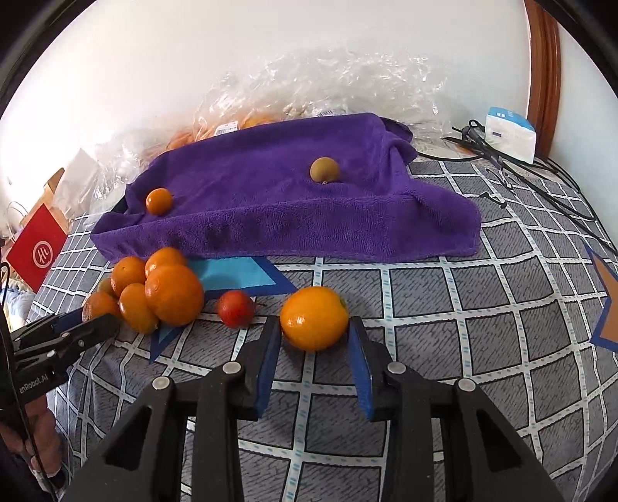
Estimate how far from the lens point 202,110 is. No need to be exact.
Maybe 14 inches.

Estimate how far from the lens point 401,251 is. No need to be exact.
Maybe 6 inches.

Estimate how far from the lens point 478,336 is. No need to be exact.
Maybe 4 inches.

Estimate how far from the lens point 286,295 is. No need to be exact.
Maybe 6 inches.

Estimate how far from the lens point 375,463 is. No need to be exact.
Maybe 3 inches.

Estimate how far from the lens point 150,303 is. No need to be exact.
Maybe 5 inches.

